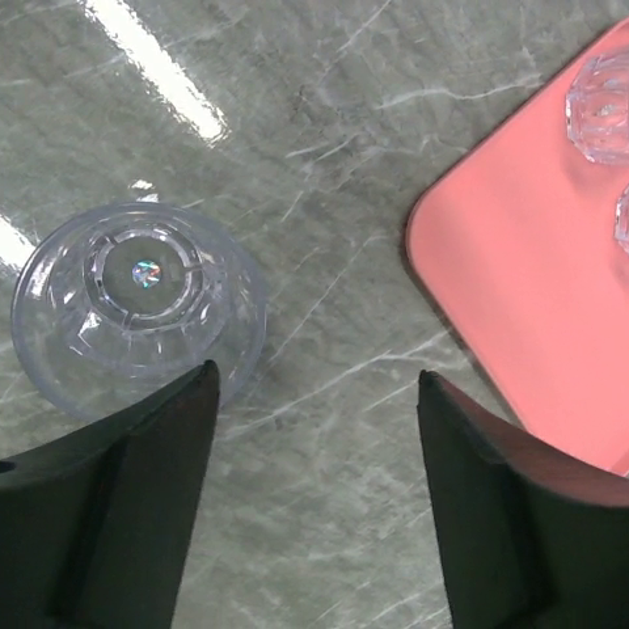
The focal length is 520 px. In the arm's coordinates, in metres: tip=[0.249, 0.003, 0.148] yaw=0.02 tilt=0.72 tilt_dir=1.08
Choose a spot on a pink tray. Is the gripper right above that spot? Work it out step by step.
Pink tray: at (599, 346)
Spot straight below the gripper: (225, 286)
Error right in the image ≈ 0.276 m
Error up in the image ≈ -0.064 m
Image right, in the arm's axes = (cos(yaw), sin(yaw)) = (cos(0.02), sin(0.02)) = (1.000, 0.020)
Image up, in the arm's axes = (-sin(yaw), cos(yaw)) = (-0.020, 1.000)
Move = error right × image right + error up × image up = 0.276 × (1.000, 0.020) + (-0.064) × (-0.020, 1.000) = (0.277, -0.058) m
Target = tip + move = (0.249, 0.003) + (0.277, -0.058) = (0.526, -0.055) m
Distance to move = √(0.277² + (-0.058)²) = 0.283 m
Lined up (within 0.02 m)? 0.283 ≥ 0.02, so no
